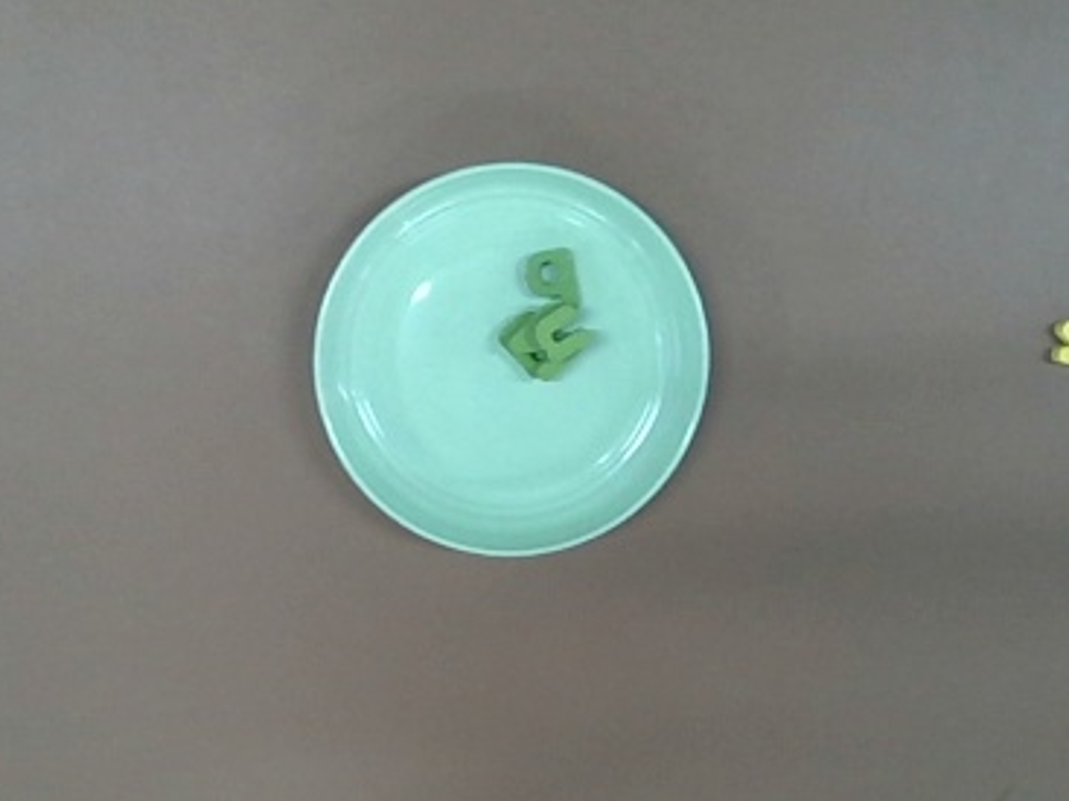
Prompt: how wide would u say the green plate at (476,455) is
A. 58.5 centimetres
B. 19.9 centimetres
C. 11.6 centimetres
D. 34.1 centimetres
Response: B. 19.9 centimetres

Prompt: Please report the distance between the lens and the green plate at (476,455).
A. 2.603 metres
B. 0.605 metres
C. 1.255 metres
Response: B. 0.605 metres

